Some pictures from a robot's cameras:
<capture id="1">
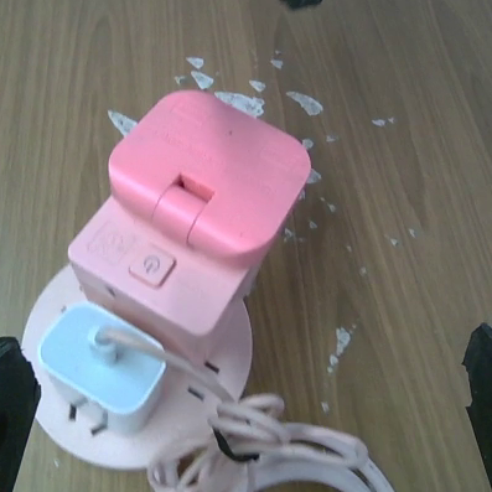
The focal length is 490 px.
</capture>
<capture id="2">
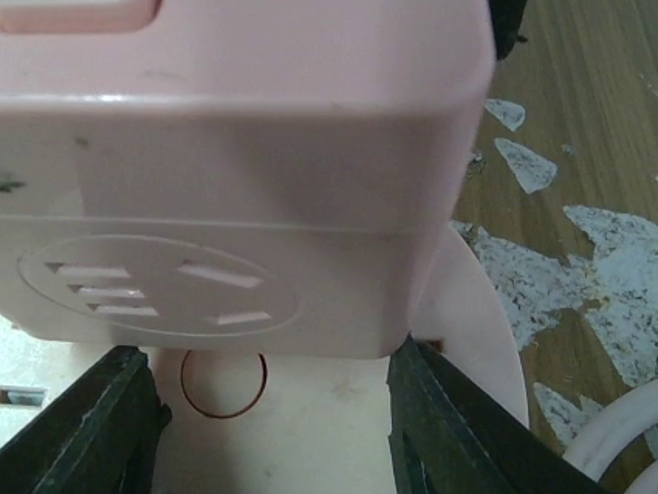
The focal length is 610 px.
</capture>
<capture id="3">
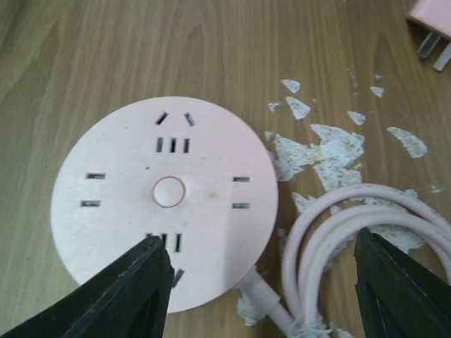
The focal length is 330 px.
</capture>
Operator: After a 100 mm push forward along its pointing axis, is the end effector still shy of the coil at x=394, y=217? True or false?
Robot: False.
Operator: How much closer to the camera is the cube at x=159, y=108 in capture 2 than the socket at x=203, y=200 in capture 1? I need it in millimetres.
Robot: 130
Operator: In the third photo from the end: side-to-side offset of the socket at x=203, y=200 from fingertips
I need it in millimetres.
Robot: left by 16
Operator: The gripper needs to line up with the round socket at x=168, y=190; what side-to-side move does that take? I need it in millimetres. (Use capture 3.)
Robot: left by 43
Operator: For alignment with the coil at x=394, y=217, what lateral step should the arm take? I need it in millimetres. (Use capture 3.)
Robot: right by 70
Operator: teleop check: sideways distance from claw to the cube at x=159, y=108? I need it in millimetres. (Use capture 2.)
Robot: left by 8
